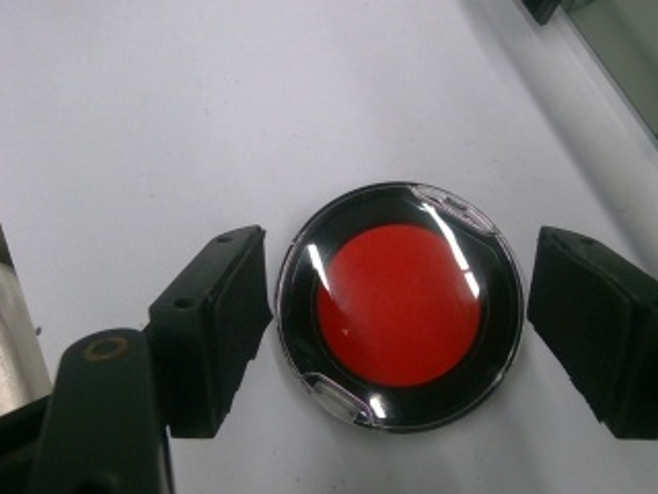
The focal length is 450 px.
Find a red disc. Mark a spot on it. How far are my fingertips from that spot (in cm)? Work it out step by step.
Where the fingertips would meet: pixel (398, 272), depth ≈ 11.2 cm
Red disc: pixel (397, 297), depth ≈ 11.1 cm
Ahead = object depth - fingertip depth = 11.1 - 11.2 = -0.1 cm
Right of the fingertips ≈ 0.0 cm
Down from the fingertips ≈ 0.6 cm
Straight-line distance = √(ahead² + right² + down²) = √((-0.1)² + 0.0² + 0.6²) = 0.6 cm
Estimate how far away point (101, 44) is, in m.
0.141
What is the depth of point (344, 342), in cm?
11.0
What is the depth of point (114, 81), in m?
0.138
